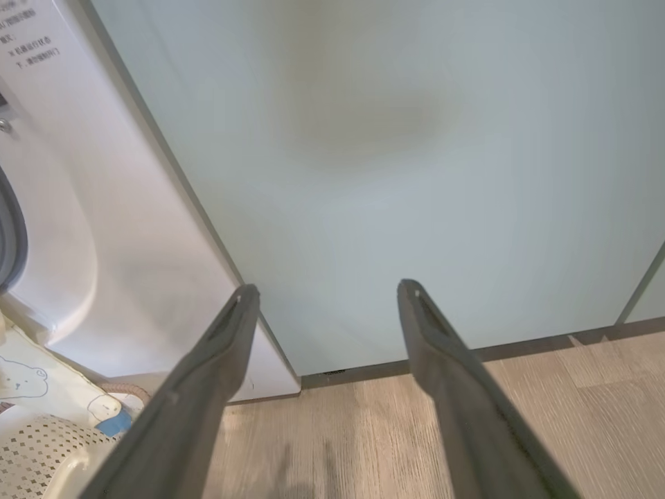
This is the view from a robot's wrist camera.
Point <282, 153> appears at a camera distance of 24.0 cm.
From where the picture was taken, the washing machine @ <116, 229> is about 27.5 cm away.
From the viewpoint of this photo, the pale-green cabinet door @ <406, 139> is 23.9 cm away.
